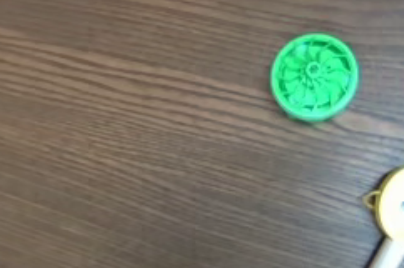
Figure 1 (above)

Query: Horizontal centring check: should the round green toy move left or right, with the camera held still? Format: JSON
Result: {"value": "left"}
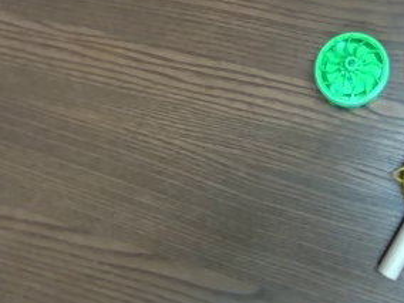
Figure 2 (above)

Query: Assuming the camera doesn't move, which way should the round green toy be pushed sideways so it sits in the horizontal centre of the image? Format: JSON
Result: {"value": "left"}
